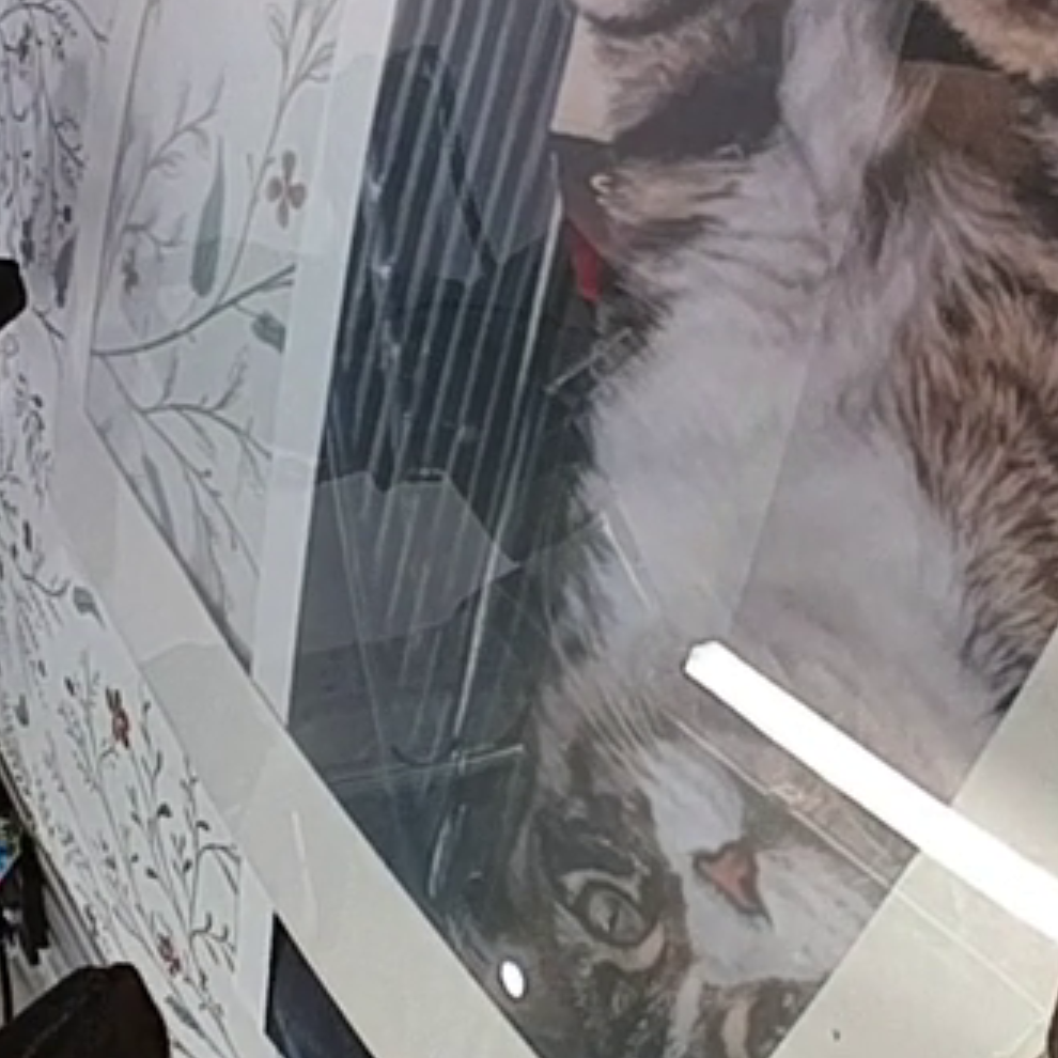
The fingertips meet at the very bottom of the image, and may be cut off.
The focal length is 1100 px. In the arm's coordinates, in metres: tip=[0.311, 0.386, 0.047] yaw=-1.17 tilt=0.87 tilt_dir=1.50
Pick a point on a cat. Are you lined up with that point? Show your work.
Cat: pixel (886, 402)
Going straight down, the gripper lands at: (827, 903)
Offset right in the picture ~ 0.007 m
Offset up in the picture ~ 0.058 m
Picture right, in the arm's axes = (cos(yaw), sin(yaw)) = (cos(-1.17), sin(-1.17)) = (0.390, -0.921)
Picture up, in the arm's axes = (-sin(yaw), cos(yaw)) = (0.921, 0.390)
Move = offset right * picture right + offset up * picture up = 0.007 * (0.390, -0.921) + 0.058 * (0.921, 0.390) = (0.056, 0.016) m
Target = tip + move = (0.311, 0.386) + (0.056, 0.016) = (0.367, 0.402) m
Length of the move = sqrt(0.056**2 + 0.016**2) = 0.058 m
Lined up (within 0.02 m)? 0.058 >= 0.02, so no
